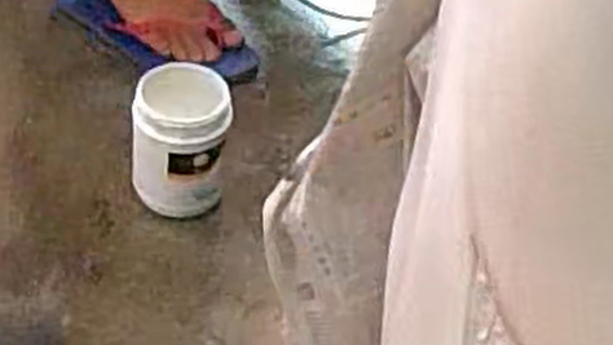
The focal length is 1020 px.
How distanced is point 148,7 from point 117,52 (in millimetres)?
79

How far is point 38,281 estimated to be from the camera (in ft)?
3.295

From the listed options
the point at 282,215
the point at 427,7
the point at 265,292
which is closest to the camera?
the point at 427,7

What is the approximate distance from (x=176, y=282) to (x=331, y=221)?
12.65 inches

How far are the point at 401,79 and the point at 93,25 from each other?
30.44 inches

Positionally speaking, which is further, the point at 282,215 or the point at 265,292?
the point at 265,292

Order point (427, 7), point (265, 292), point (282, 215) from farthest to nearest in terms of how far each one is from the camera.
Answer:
point (265, 292) > point (282, 215) > point (427, 7)

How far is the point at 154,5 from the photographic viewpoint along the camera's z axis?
52.55 inches

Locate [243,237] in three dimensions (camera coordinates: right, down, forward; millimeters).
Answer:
(-66, 67, 1063)

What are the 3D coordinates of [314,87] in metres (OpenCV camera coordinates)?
(0.009, -0.102, 1.223)

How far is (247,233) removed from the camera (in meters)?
1.069

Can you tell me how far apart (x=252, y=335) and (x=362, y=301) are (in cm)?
24.5

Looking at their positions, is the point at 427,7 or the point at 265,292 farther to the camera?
the point at 265,292

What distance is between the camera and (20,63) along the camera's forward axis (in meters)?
1.287

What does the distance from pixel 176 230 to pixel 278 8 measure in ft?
1.535

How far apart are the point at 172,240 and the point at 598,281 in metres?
0.770

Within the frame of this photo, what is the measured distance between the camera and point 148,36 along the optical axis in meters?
1.323

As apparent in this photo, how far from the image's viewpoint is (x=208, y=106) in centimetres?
100.6

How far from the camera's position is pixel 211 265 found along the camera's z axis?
1.038 metres

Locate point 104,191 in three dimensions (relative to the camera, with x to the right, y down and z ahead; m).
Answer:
(-0.222, 0.022, 1.101)

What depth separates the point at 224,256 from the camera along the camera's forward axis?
1.047 metres

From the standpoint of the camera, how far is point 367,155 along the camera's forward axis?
703 millimetres
